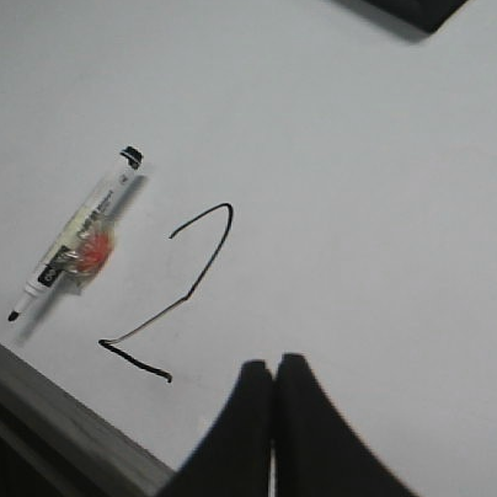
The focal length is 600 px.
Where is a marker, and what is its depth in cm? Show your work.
Position in the image: (112, 188)
Edges: (11, 320), (138, 152)
Apparent size = √((138 − 11)² + (320 − 152)²) = 211 px
True size ≈ 13.7 cm
Distance from the camera = focal length × true size ÷ apparent size = 600 × 13.7 ÷ 211 = 39.0 cm
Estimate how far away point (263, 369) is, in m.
0.107
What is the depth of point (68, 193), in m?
0.461
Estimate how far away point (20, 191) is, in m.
0.494
